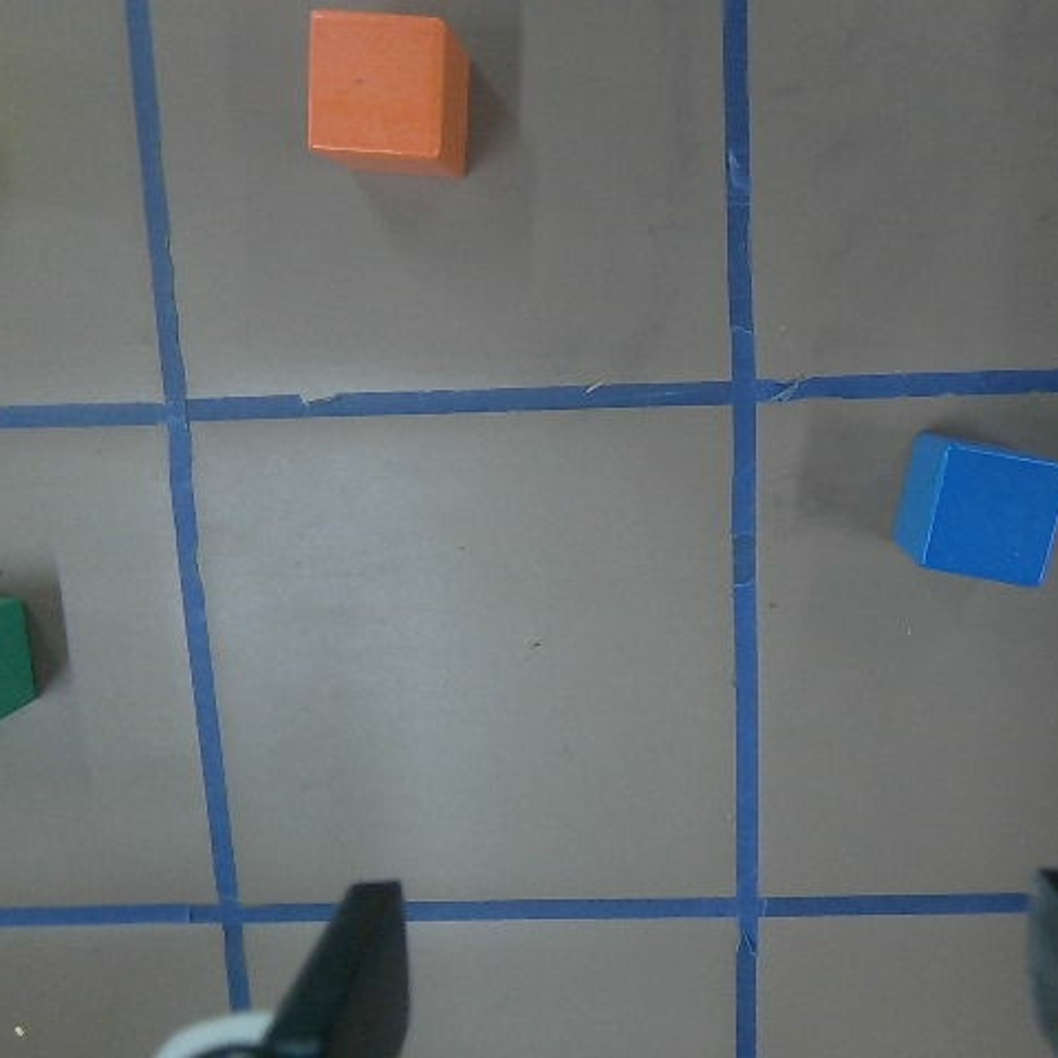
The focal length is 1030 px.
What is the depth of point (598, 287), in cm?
43.0
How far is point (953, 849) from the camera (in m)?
0.471
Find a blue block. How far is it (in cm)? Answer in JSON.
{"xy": [979, 512], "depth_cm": 39.2}
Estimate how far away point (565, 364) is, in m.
0.436
